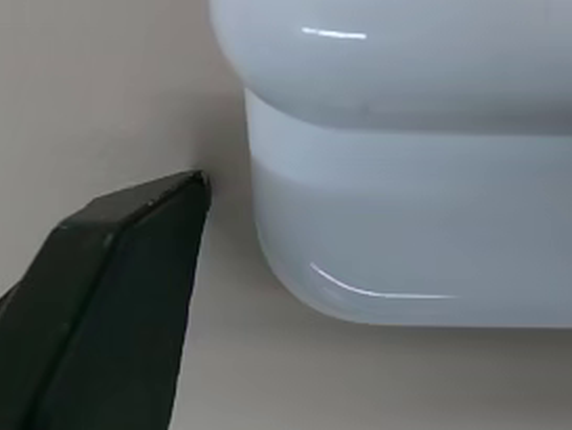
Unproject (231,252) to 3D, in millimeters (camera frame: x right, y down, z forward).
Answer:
(-6, 5, 105)

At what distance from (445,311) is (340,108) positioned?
3.1 centimetres

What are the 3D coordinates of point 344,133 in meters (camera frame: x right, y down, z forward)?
(0.006, -0.008, 0.077)

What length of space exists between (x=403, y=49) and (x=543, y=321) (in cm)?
4.0

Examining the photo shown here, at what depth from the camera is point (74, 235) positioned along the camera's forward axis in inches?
3.08

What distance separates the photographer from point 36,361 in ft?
0.218

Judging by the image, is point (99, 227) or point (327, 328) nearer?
point (99, 227)

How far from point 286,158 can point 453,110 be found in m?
0.019

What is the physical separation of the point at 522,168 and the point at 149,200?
0.125ft

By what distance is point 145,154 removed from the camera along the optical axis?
0.103 meters

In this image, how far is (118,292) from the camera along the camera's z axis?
0.248 feet

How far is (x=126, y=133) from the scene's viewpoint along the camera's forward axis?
0.102 meters

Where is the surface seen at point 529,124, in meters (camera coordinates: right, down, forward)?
(0.021, -0.008, 0.070)

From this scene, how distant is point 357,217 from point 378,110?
18 mm

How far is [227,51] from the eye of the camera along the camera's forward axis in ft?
0.245

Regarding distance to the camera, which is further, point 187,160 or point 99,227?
point 187,160

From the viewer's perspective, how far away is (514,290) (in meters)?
0.093

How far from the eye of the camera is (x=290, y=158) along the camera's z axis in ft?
0.269

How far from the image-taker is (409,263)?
9.2 cm

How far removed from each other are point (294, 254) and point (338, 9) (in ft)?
0.107
